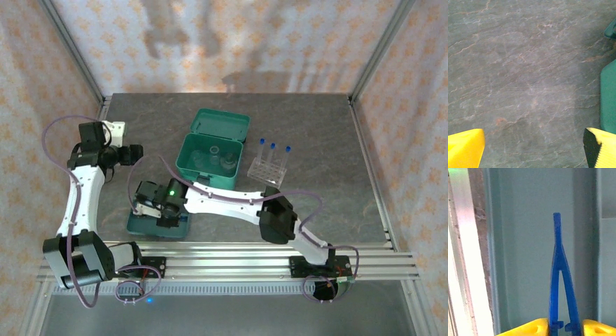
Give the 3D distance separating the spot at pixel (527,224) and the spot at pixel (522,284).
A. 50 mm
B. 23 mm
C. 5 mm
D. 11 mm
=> A
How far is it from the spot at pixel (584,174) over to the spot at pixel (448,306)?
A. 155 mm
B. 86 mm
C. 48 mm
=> A
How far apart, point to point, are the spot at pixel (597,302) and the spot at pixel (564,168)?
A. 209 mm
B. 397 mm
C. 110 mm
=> C
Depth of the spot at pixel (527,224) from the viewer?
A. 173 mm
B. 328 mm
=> A
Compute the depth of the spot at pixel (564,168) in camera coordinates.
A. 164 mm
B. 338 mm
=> A
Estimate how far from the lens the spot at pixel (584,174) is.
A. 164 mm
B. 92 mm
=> A
